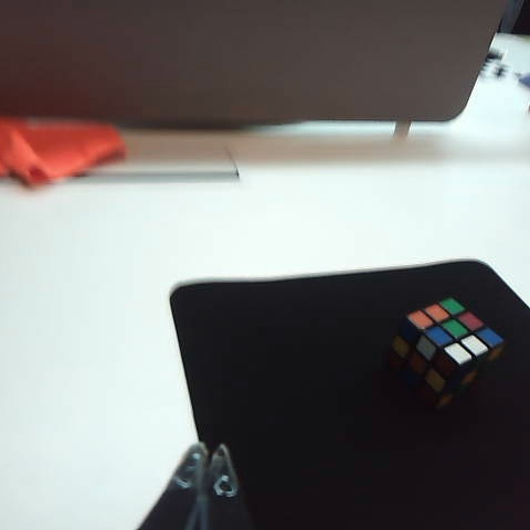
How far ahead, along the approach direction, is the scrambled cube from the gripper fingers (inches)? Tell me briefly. Still 9.4 in.
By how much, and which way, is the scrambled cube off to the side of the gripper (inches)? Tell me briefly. About 5.8 in right, I think.
